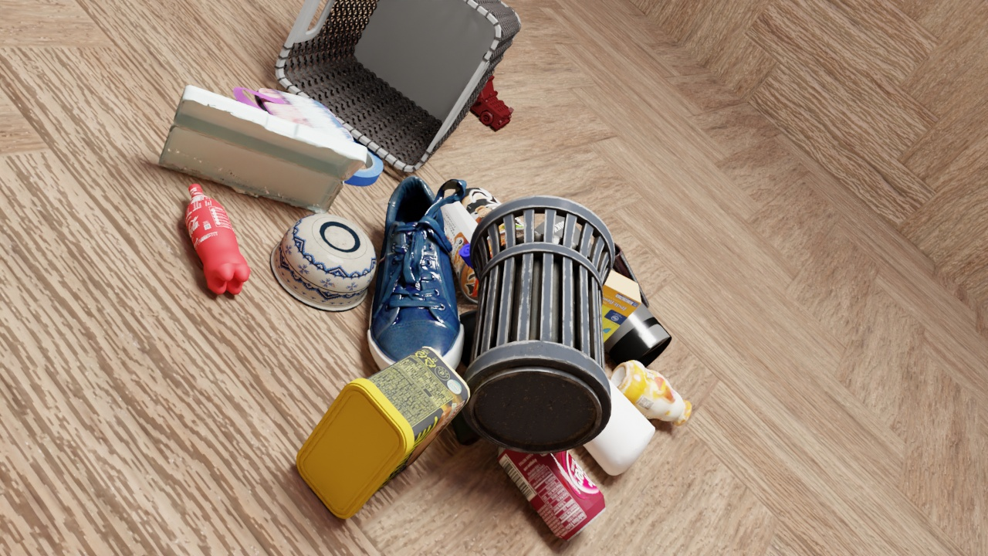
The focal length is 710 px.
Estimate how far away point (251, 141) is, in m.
0.769
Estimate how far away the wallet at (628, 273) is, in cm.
107.4
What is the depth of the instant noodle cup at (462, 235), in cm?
93.1
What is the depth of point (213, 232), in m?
0.709
